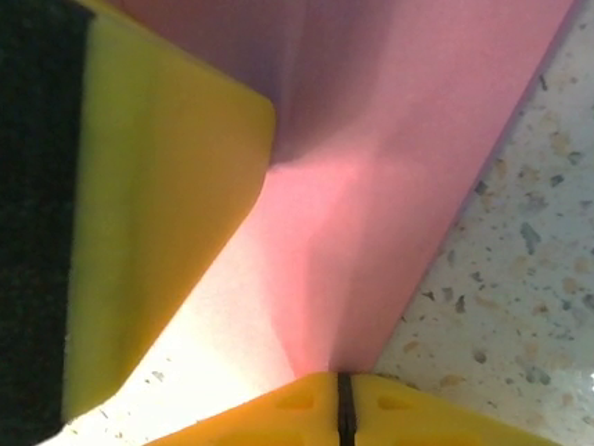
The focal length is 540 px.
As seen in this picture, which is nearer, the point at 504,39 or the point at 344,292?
the point at 504,39

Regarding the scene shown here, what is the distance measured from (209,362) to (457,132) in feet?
0.204

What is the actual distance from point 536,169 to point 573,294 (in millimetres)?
19

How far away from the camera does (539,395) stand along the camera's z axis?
0.265 ft

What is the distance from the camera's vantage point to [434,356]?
85mm

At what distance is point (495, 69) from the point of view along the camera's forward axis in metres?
0.065

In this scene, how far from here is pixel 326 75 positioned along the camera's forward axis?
73 mm

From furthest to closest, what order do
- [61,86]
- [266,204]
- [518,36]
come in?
[266,204]
[518,36]
[61,86]

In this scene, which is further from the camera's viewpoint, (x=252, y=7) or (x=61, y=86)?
(x=252, y=7)

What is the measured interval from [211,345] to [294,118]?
0.152 feet

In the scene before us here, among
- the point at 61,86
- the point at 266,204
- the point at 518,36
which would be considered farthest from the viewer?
the point at 266,204

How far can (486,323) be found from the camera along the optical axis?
0.079 metres

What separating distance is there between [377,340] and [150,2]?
0.062 metres

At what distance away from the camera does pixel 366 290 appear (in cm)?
8.4

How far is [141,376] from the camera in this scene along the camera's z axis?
11.0 cm

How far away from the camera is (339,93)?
0.073m

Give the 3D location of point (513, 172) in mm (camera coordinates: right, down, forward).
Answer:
(29, -7, 70)

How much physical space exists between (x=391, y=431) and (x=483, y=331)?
0.022 metres

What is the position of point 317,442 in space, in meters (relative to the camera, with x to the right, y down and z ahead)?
(0.003, 0.027, 0.068)

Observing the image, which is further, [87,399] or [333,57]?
[333,57]

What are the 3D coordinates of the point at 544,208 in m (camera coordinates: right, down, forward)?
(0.033, -0.002, 0.070)

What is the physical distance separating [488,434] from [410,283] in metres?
0.023

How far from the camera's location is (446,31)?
0.065 metres
